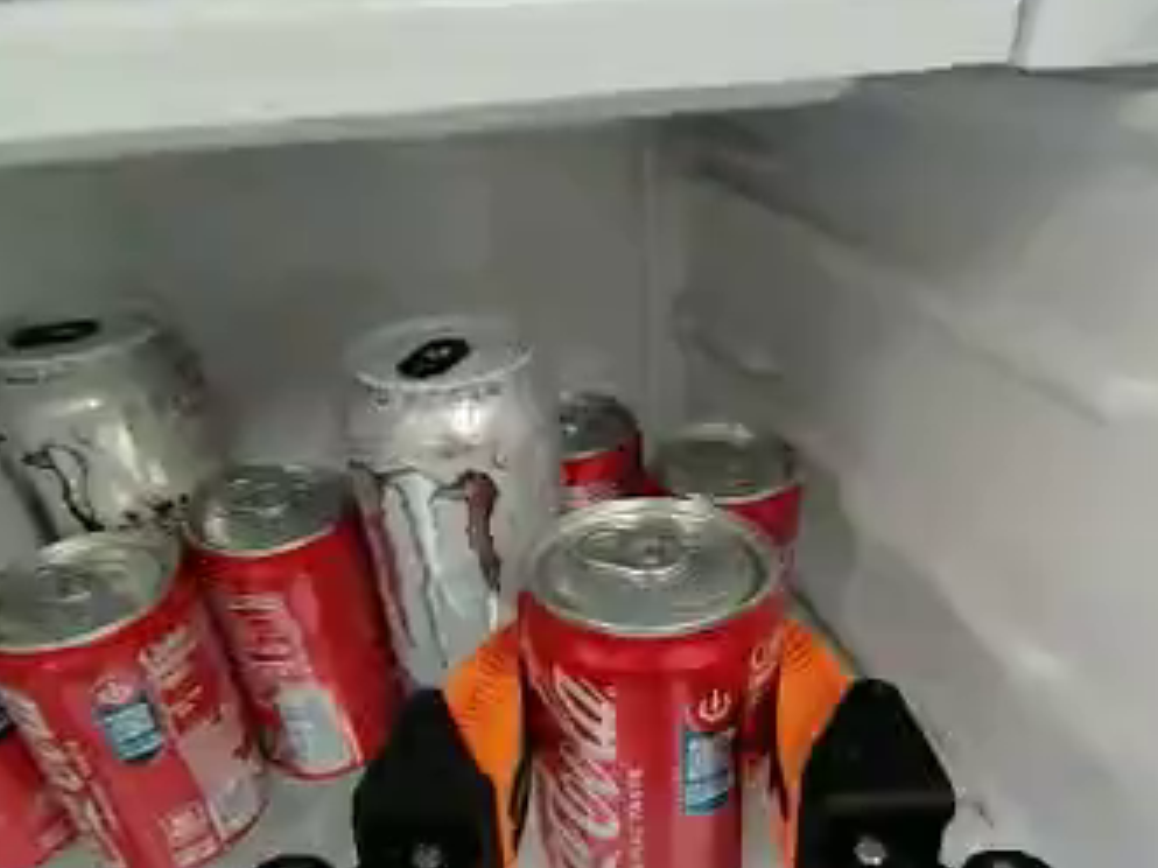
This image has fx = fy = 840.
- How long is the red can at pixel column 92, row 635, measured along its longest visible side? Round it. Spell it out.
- eleven centimetres
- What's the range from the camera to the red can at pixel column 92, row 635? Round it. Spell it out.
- twenty-three centimetres
